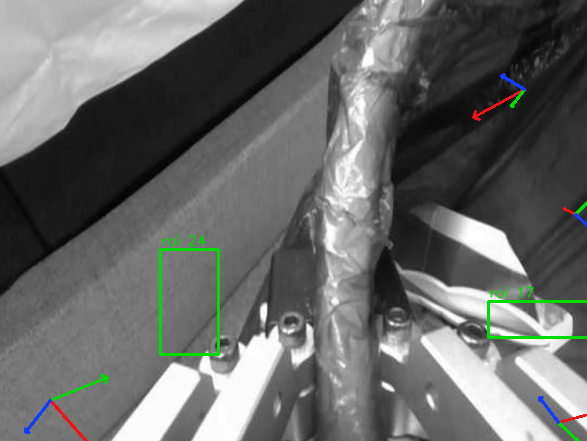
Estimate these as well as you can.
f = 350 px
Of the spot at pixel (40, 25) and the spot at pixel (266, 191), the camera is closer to the spot at pixel (40, 25).
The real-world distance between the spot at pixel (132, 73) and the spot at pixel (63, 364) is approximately 22.3 centimeters.
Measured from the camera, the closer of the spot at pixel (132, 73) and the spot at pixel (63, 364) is the spot at pixel (132, 73).
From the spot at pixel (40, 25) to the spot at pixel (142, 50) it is 7.2 centimeters.
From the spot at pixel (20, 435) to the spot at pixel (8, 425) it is 1.7 centimeters.
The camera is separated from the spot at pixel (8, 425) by 31.0 centimeters.
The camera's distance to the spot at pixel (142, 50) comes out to 26.2 centimeters.
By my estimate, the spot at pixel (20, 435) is 32.2 centimeters from the camera.
